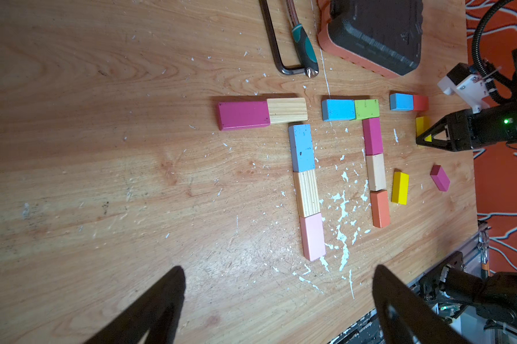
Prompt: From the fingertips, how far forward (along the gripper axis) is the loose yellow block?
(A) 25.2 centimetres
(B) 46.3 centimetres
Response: A

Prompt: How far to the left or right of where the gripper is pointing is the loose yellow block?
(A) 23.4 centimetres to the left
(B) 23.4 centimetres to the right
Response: B

